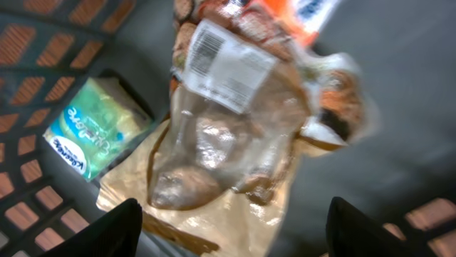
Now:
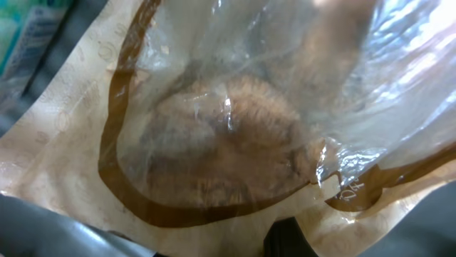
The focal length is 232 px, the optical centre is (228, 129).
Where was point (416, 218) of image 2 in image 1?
[289, 225]
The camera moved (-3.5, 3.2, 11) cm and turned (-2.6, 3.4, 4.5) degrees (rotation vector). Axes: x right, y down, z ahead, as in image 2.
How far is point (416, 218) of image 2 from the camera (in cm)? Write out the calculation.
Same point in image 1: (289, 225)
Lens distortion: small
With the camera's turn undone = (289, 225) rotated by (2.6, -3.4, -4.5) degrees = (280, 207)
Disparity in x = 280 − 416 = -136 px
Pixels from centre = 280 − 228 = 52 px
Depth = (focal length × move right − pixels from centre × move ahead) / disparity = (232 × (-3.5) − 52 × 11) / (-136) = (-812 − 572) / (-136) = -1384 / (-136) = 10.2 cm
